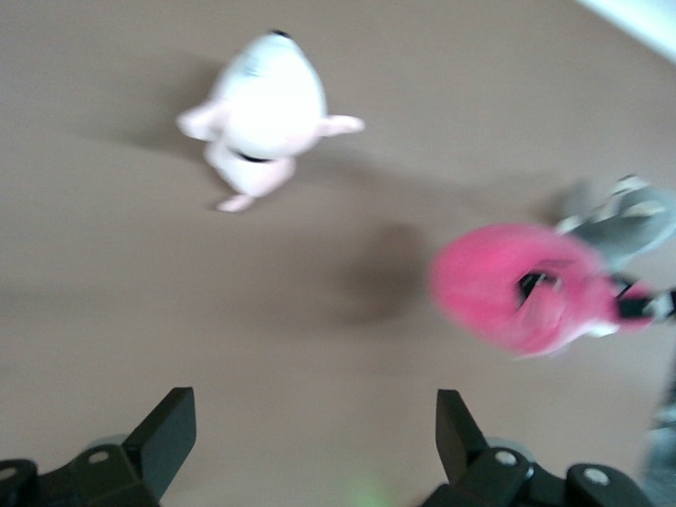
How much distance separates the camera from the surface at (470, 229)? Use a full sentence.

The depth of the surface at (470, 229) is 67.1 centimetres.

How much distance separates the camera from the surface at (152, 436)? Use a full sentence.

The depth of the surface at (152, 436) is 11.9 centimetres.

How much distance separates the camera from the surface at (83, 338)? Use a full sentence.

The depth of the surface at (83, 338) is 47.5 centimetres.

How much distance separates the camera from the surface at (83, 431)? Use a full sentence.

The depth of the surface at (83, 431) is 49.2 centimetres.

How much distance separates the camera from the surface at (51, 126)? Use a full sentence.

The depth of the surface at (51, 126) is 42.8 centimetres.

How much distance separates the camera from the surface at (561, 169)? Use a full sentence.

The depth of the surface at (561, 169) is 72.9 centimetres.

